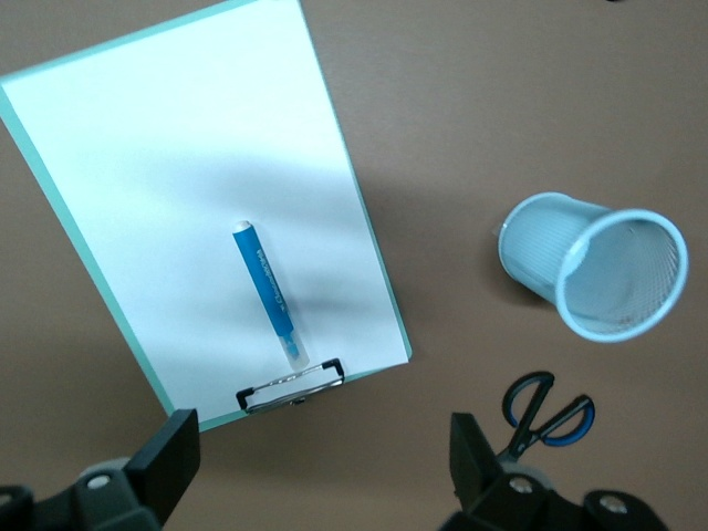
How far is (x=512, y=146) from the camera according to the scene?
341 mm

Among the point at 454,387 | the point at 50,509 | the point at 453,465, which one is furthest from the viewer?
the point at 454,387

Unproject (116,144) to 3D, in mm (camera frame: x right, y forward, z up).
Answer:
(-176, 311, 90)

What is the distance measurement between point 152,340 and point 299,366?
0.125 m

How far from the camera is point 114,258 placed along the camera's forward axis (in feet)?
1.096

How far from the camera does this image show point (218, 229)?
0.336 metres

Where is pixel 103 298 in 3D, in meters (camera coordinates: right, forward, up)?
(-0.204, 0.343, -0.025)

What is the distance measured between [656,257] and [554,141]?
117 millimetres

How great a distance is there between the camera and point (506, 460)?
0.425 m

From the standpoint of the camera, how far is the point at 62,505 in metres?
0.102

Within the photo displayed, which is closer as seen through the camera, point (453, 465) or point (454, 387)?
point (453, 465)

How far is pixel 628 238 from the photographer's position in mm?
314

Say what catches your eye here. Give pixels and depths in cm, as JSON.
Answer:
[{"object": "scissors", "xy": [526, 423], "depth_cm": 41.3}]

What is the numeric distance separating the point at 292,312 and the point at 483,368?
0.185m

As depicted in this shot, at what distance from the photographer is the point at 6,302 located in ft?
1.106

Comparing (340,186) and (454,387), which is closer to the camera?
(340,186)

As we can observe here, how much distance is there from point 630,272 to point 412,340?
17.9 centimetres

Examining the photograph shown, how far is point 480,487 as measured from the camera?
11.4cm
